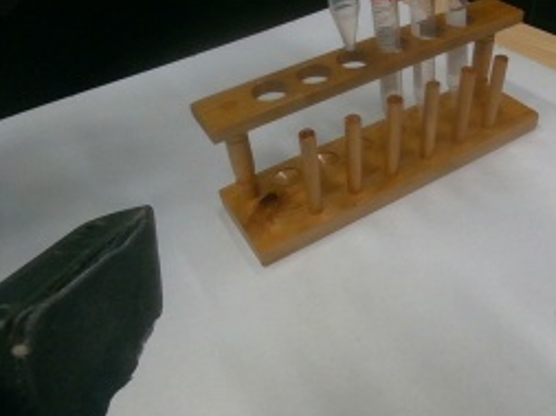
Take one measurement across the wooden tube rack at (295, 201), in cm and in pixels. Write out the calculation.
True size ≈ 19.4 cm
Opposite edges: (236, 180), (503, 84)
Apparent size = √((503 − 236)² + (180 − 84)²) = 284 px
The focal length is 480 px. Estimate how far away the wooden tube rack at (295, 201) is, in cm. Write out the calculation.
Depth = focal length × true size ÷ apparent size = 480 × 19.4 ÷ 284 = 32.8 cm
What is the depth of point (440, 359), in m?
0.244
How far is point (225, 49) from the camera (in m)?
0.523
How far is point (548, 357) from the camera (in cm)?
24.1
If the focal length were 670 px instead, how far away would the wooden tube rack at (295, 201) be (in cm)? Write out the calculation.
Depth = focal length × true size ÷ apparent size = 670 × 19.4 ÷ 284 = 45.8 cm
